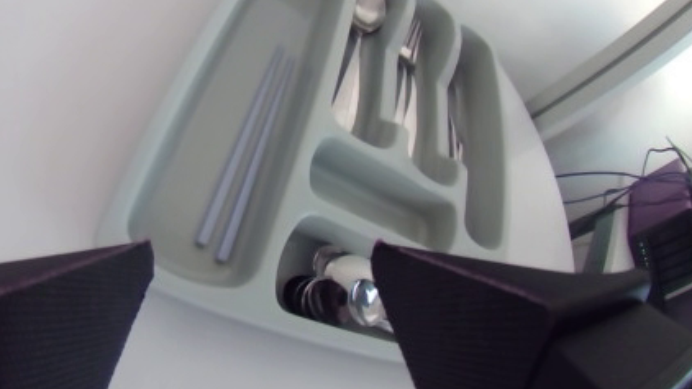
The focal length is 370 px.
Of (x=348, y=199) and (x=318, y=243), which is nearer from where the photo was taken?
(x=318, y=243)

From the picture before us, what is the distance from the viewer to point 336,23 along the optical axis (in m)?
0.26

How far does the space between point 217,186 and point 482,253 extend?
8.05 inches

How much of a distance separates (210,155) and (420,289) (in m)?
0.18

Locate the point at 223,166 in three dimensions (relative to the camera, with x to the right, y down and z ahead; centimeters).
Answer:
(-7.7, -1.7, 22.6)

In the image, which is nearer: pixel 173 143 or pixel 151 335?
pixel 151 335

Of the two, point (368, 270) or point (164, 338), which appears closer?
point (164, 338)

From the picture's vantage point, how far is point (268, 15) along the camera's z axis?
29.4 cm

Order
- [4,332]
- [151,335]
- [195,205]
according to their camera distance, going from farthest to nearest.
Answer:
[195,205]
[151,335]
[4,332]

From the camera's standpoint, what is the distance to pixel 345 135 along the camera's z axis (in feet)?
0.76

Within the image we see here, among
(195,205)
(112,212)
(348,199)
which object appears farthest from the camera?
(348,199)

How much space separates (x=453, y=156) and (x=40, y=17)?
37.1cm

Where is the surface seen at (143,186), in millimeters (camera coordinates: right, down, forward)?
(-100, -3, 166)

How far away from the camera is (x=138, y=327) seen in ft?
0.56

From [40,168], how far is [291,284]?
0.16 m

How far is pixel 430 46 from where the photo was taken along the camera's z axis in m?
0.37

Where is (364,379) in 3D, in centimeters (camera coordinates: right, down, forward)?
(1.8, 12.7, 23.6)

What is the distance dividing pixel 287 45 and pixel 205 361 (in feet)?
0.82

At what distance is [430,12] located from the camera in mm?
368

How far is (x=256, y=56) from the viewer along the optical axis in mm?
272

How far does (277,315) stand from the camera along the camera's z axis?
0.609 feet

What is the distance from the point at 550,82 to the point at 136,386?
0.94m

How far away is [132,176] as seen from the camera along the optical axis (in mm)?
160
